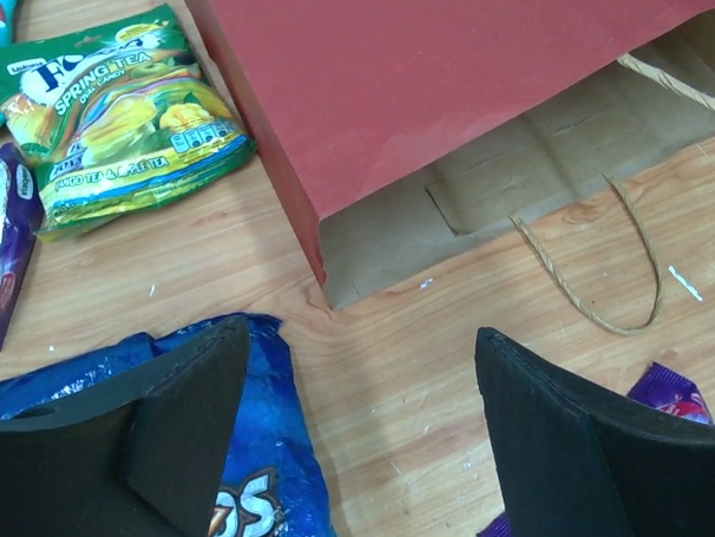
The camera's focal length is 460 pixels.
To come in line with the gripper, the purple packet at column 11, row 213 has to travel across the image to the right.
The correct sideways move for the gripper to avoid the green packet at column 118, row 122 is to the right.
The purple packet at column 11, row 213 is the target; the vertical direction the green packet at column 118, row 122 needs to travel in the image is down.
